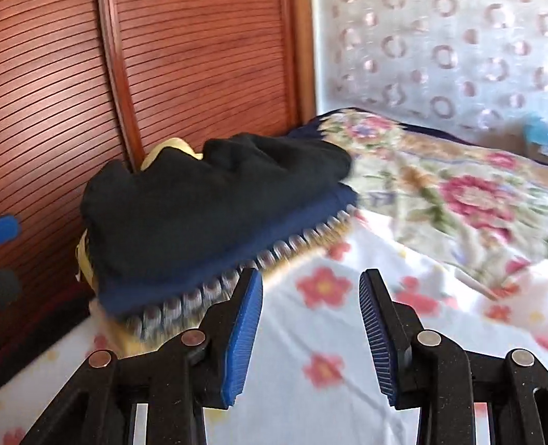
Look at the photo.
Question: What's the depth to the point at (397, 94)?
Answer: 1700 mm.

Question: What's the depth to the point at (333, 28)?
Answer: 1728 mm.

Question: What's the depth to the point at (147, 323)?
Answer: 258 mm.

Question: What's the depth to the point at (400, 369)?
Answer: 67 mm.

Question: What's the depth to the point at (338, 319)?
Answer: 305 mm.

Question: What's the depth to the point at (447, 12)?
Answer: 1231 mm.

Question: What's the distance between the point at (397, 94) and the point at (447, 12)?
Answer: 597 mm.

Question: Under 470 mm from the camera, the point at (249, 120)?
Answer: No.

